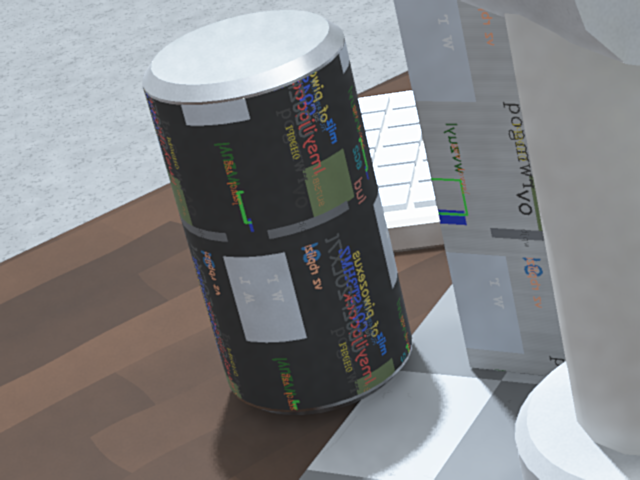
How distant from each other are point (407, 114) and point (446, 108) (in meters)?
0.213

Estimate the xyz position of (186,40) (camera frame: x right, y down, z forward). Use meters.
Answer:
(-0.044, -0.065, 0.545)

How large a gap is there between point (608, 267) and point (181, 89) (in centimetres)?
15.7

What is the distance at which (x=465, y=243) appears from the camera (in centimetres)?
53.6

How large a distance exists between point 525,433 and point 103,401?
0.192 meters

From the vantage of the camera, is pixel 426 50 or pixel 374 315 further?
pixel 374 315

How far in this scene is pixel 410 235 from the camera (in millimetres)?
645

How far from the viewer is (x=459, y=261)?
541 mm

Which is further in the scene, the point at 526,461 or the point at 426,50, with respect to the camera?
the point at 426,50

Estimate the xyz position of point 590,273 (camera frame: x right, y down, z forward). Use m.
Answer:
(0.068, 0.008, 0.419)

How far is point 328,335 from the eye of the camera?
541 mm

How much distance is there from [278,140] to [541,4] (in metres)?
0.151

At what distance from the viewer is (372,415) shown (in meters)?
0.550

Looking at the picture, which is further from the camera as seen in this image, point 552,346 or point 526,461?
point 552,346

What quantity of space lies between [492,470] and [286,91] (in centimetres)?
13.1

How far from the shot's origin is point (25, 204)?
3099 mm

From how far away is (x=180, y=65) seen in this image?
0.525 m

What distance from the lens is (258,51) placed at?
1.709ft

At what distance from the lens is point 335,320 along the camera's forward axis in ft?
1.771

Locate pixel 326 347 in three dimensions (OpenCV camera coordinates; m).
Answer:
(0.002, 0.035, 0.543)

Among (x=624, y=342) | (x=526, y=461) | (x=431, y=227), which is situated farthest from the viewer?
(x=431, y=227)

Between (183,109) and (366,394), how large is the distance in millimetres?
117

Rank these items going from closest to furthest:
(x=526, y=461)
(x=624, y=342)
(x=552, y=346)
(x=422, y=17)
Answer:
(x=624, y=342) → (x=526, y=461) → (x=422, y=17) → (x=552, y=346)
